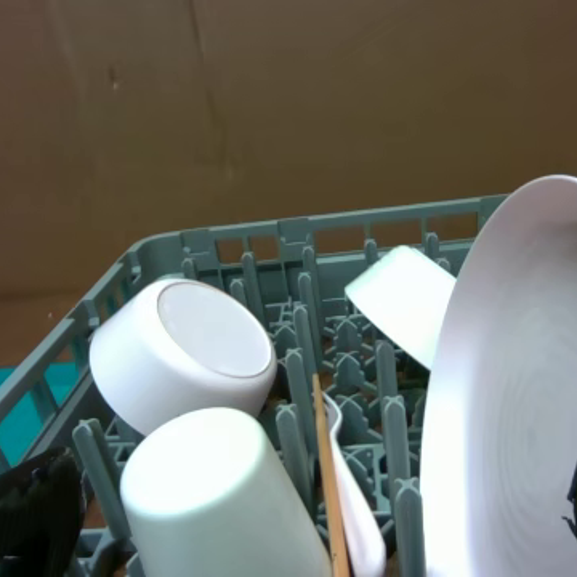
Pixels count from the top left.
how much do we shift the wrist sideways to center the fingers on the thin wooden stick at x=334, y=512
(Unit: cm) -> 0.3 cm to the right
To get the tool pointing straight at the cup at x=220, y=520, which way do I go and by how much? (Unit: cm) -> 3.6 cm to the left and 7.3 cm down
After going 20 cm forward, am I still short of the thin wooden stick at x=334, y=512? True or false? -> false
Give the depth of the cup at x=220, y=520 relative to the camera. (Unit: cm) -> 17.4 cm
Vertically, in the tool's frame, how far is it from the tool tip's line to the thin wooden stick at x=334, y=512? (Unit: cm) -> 13.5 cm down
